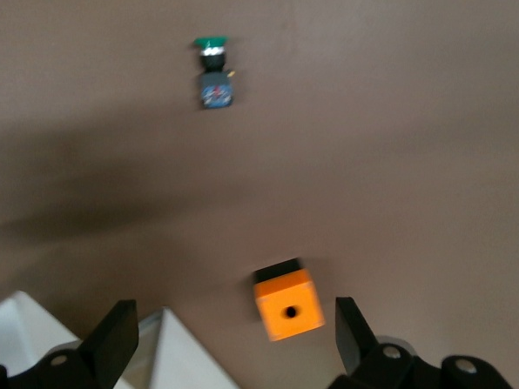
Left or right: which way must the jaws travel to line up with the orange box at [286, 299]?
right
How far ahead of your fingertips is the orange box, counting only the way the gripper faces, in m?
0.271 metres
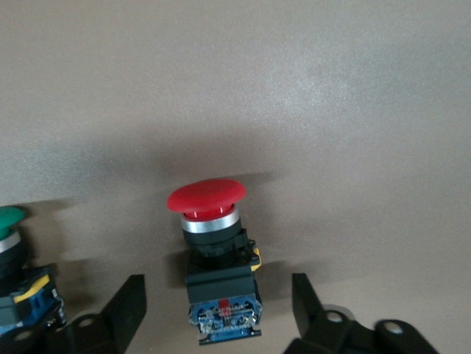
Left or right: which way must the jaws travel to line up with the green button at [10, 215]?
left
